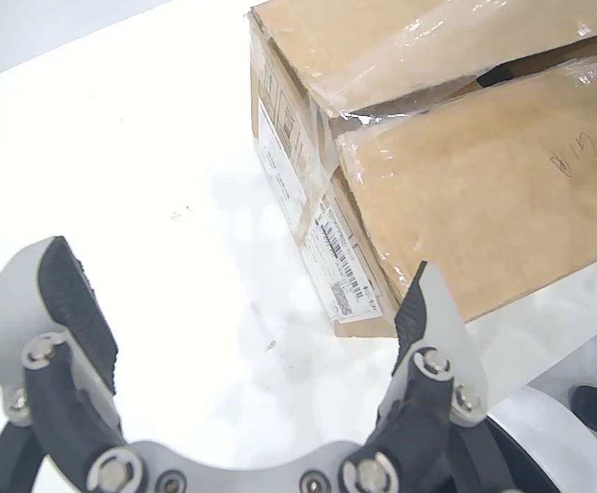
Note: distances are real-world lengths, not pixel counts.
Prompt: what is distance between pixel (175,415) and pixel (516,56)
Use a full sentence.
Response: Pixel (175,415) and pixel (516,56) are 15.5 in apart.

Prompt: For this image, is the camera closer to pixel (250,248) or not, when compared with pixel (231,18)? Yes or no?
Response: yes

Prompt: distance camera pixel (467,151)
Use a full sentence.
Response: From the lens, pixel (467,151) is about 8.5 in away.

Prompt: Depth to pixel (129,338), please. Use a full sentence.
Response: The image puts pixel (129,338) at a depth of 12.5 in.

